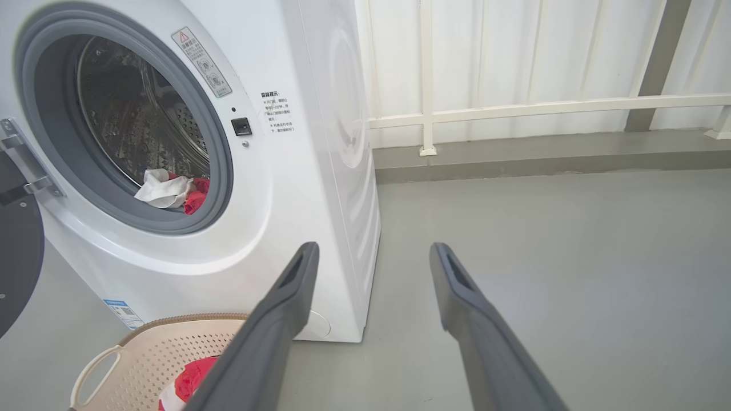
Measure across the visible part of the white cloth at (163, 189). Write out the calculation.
Real size ≈ 7.8 cm
Edges: (143, 183), (187, 196)
Apparent size = √((187 - 143)² + (196 - 183)²) = 46 px
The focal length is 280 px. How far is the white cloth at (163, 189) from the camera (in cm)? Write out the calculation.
Distance = focal length · real size / apparent size = 280 · 7.8 / 46 = 47.5 cm
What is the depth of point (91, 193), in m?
0.439
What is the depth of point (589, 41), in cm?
87.2
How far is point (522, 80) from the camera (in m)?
0.953
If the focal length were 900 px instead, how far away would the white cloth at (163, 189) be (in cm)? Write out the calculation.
Distance = focal length · real size / apparent size = 900 · 7.8 / 46 = 152.6 cm
